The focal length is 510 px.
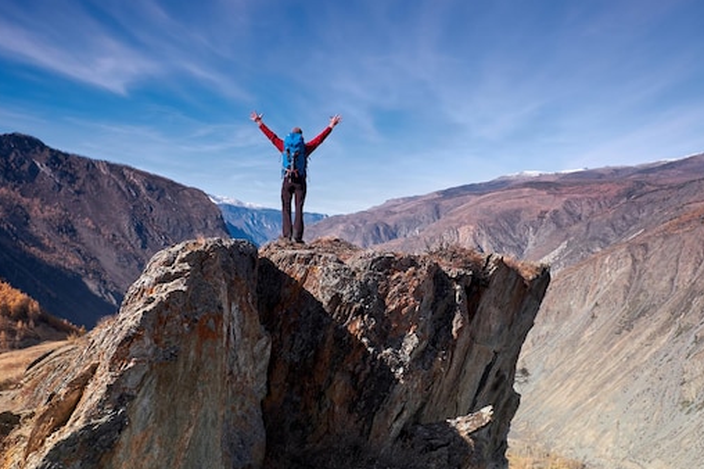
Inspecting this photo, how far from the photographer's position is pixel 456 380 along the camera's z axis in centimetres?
1292

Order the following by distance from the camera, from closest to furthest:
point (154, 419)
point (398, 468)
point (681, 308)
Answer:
point (154, 419) < point (398, 468) < point (681, 308)

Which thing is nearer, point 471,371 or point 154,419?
point 154,419

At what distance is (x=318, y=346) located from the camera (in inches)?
382

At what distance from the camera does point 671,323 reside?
5756cm

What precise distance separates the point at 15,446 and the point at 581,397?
2302 inches

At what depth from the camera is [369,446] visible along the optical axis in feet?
30.2

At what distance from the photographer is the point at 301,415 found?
9214 millimetres

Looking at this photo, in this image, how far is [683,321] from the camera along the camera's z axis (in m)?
56.4

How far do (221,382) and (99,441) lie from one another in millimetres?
1893

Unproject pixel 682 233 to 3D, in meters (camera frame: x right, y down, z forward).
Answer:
(46.95, -0.04, 72.62)

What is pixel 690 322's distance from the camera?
55401mm

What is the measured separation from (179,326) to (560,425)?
182 feet

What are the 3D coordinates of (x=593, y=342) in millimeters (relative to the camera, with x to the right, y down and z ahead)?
(30920, 13778, 65414)

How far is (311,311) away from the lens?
992 centimetres

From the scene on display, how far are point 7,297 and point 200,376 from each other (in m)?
56.9

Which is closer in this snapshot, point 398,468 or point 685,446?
point 398,468

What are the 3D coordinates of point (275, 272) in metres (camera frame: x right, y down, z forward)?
(-1.52, 0.76, 10.18)

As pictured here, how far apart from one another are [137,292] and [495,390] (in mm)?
13160

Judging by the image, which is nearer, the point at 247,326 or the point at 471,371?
the point at 247,326

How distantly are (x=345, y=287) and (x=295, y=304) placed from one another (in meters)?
1.03

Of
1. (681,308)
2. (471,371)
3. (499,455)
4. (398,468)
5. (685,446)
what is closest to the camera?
(398,468)

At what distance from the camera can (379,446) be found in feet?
30.7
